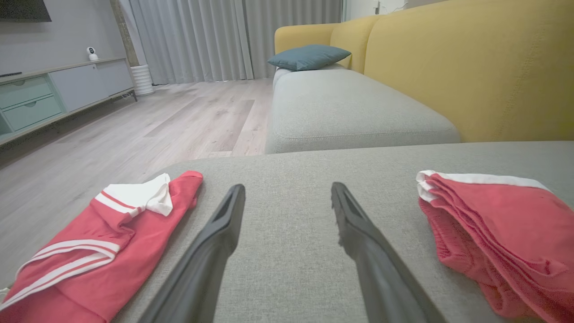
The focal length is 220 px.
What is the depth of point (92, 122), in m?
2.011
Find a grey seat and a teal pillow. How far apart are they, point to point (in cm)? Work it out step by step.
Grey seat: at (349, 108), depth ≈ 69.1 cm
Teal pillow: at (308, 57), depth ≈ 155.8 cm
Offset in the image plane ≈ 61.6 cm
Depth offset = 155.8 - 69.1 = 86.7 cm
Total distance = sqrt(offset in the image plane^2 + depth offset^2) = sqrt(61.6^2 + 86.7^2) = 106.4 cm
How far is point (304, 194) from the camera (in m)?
0.310
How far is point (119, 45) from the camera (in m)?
2.749
